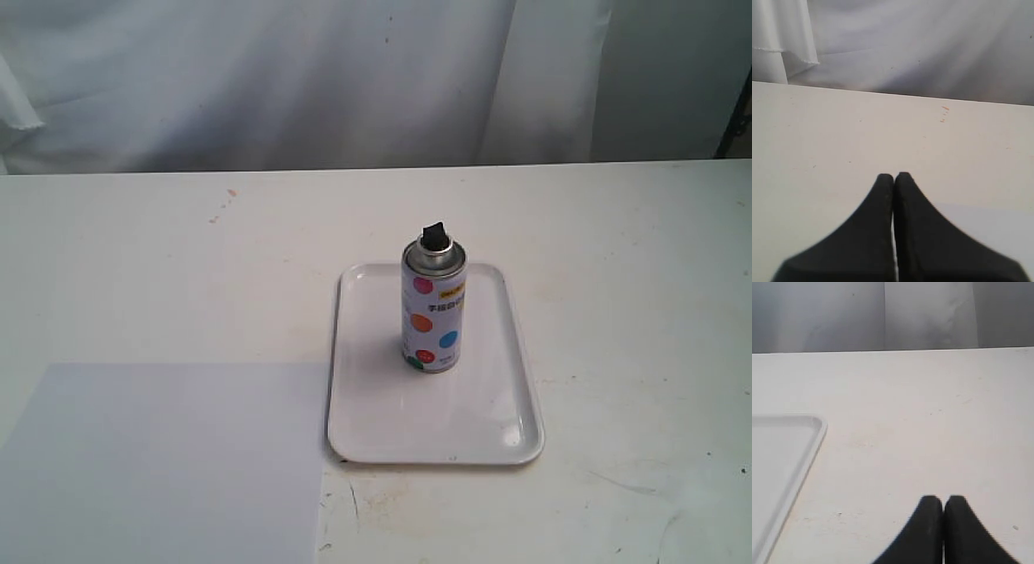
[INFO] gripper lateral delta to the glossy rimmed tray at 769,501 (mm): left by 159
[INFO] forward gap from the jaw tips along the approach axis to the glossy rimmed tray at 769,501 (mm): 238
